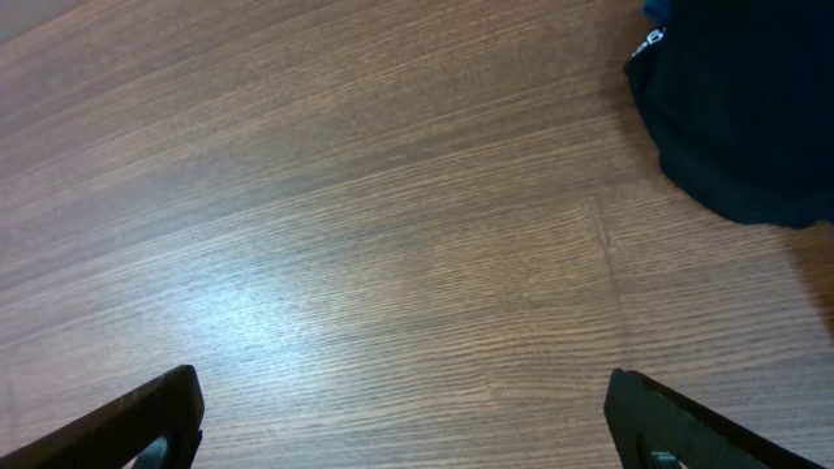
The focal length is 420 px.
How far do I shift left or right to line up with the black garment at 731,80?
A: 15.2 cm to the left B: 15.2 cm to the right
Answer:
B
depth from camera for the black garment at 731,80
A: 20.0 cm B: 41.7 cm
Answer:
A
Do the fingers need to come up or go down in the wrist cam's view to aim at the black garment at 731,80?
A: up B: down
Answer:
A
